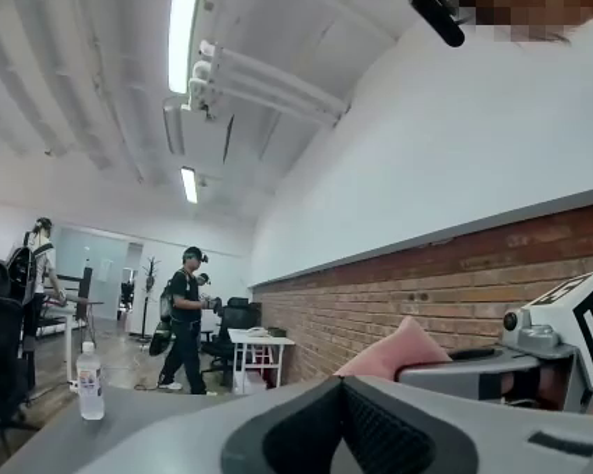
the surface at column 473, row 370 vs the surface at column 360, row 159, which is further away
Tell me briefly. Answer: That would be the surface at column 360, row 159.
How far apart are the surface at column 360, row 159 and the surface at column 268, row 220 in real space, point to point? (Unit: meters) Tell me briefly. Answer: About 2.78 meters.
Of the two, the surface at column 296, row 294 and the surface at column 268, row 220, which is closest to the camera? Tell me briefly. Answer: That would be the surface at column 296, row 294.
